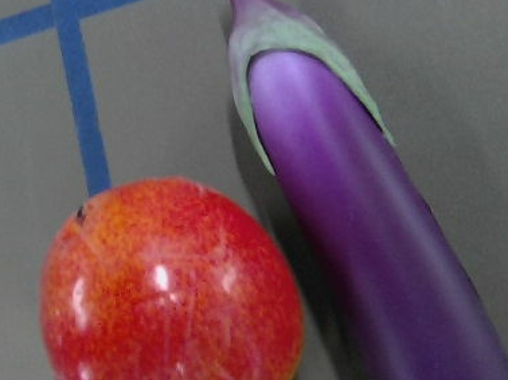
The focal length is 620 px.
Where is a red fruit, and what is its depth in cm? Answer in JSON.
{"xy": [171, 310], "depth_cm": 15.4}
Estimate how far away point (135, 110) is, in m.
0.237
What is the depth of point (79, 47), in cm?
24.4
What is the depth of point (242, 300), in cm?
15.8
